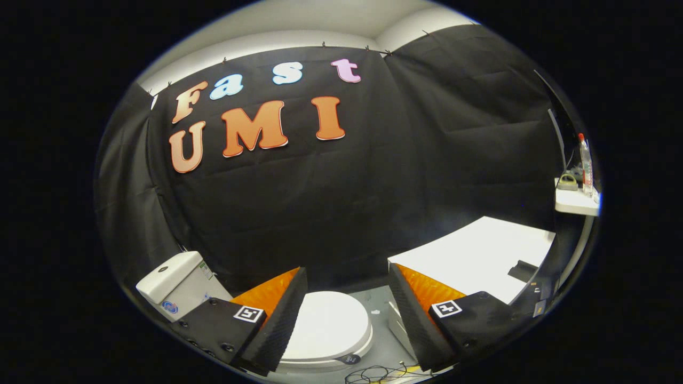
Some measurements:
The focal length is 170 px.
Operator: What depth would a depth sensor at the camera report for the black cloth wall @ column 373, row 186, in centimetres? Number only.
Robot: 110.8
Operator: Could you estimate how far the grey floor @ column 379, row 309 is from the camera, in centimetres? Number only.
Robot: 86.3
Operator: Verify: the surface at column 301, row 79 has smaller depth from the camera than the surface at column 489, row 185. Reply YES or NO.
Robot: NO
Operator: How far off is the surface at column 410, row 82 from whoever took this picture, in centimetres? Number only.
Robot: 96.0
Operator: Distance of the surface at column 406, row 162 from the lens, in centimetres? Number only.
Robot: 113.7
